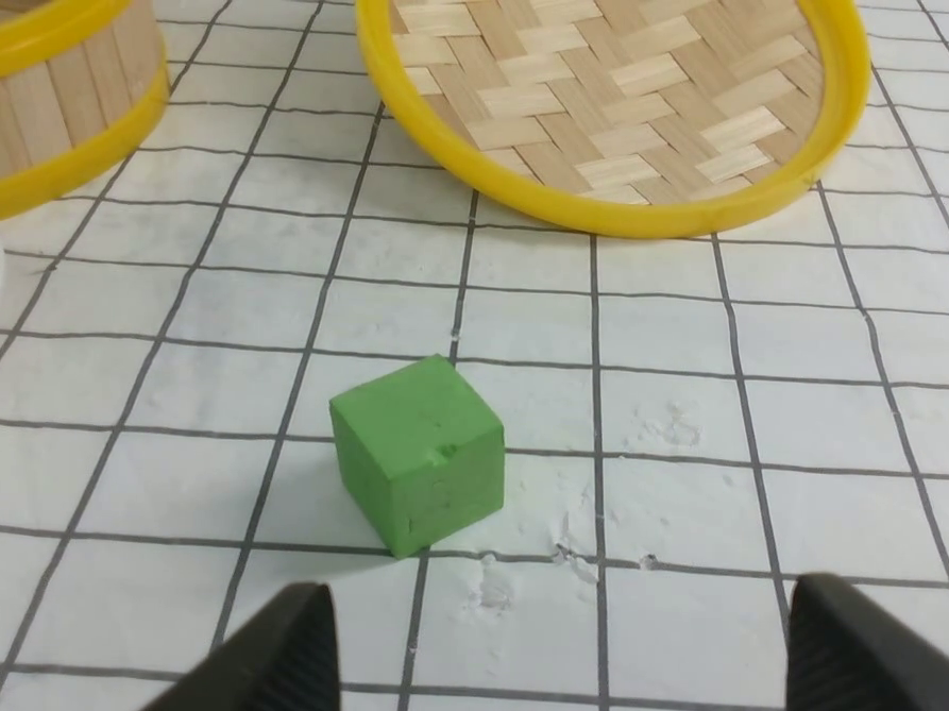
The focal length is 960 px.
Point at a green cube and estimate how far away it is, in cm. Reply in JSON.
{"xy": [419, 455], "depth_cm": 24.2}
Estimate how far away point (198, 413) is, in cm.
29.8
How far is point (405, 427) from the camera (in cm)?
24.8
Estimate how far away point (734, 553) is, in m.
0.266
